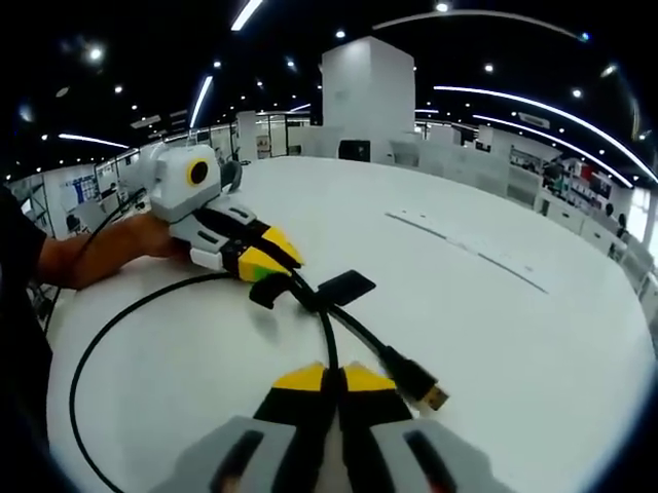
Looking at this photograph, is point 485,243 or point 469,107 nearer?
point 485,243

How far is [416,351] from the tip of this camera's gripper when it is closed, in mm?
49

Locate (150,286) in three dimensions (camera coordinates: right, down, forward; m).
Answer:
(-0.217, 0.030, 0.192)

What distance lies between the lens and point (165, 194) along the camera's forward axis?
148 mm

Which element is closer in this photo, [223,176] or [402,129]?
[223,176]

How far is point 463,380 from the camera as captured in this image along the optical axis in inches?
4.24

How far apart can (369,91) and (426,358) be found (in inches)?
116.71

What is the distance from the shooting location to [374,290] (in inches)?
7.58

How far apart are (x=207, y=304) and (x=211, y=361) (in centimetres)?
6.5

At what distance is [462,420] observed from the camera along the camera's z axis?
0.084 metres

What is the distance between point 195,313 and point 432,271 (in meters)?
0.239

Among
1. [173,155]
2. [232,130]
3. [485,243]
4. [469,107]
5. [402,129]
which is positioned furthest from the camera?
[232,130]

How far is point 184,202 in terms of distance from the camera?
0.168 metres

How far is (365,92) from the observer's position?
2126 millimetres

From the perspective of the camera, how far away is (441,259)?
0.780ft

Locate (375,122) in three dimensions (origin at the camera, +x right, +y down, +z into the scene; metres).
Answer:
(0.576, -1.806, 2.358)

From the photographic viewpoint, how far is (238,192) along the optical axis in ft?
1.814

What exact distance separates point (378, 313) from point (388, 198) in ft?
1.148

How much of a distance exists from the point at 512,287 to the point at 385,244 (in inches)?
6.79

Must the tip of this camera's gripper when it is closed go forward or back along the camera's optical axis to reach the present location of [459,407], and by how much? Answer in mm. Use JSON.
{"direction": "back", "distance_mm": 35}

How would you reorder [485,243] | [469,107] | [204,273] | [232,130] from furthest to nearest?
1. [232,130]
2. [469,107]
3. [485,243]
4. [204,273]

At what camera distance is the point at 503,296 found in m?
0.173

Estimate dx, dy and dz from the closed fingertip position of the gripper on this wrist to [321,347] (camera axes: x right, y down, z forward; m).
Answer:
(-0.018, 0.004, 0.013)

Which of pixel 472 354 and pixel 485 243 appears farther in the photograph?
pixel 485 243

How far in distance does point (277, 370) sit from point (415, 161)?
8.589 feet

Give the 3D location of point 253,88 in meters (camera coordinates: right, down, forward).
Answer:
(-1.928, -4.270, 3.821)

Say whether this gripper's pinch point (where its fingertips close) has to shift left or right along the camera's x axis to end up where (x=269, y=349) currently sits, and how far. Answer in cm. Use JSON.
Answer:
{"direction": "left", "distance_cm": 5.4}
